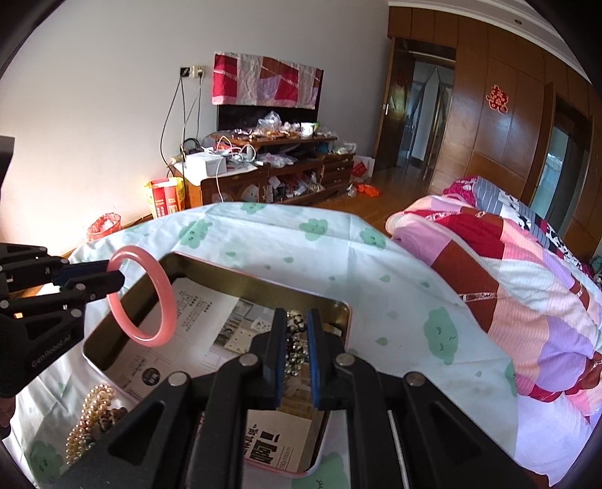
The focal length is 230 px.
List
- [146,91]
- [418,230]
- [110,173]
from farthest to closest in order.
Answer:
[110,173] > [146,91] > [418,230]

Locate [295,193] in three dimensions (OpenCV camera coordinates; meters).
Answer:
(0.012, -0.457, 1.648)

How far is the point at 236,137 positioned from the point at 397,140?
9.646 ft

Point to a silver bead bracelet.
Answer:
(295, 342)

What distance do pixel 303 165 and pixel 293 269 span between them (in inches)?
55.66

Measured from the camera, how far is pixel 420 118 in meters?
3.509

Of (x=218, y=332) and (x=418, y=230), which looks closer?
(x=218, y=332)

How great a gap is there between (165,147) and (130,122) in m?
0.308

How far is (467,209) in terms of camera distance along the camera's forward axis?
2.069 feet

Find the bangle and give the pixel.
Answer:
[166, 301]

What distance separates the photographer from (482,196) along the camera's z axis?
2.752 ft

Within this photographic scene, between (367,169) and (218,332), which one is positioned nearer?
(218,332)

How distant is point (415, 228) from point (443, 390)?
1.417 ft

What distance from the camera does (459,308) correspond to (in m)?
0.231

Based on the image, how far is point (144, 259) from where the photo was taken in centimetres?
13.1

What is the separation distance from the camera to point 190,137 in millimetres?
1249

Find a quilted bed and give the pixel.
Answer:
(527, 271)

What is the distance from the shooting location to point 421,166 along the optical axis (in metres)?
3.811

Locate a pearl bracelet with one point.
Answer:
(90, 418)

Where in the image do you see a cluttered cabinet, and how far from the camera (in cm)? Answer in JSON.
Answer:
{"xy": [263, 169], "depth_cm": 128.1}

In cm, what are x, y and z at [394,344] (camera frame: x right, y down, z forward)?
(10.2, 9.0, 20.7)

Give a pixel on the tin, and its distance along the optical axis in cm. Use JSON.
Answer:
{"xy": [263, 286], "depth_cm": 21.4}

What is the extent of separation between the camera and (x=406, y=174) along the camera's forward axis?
10.826 ft
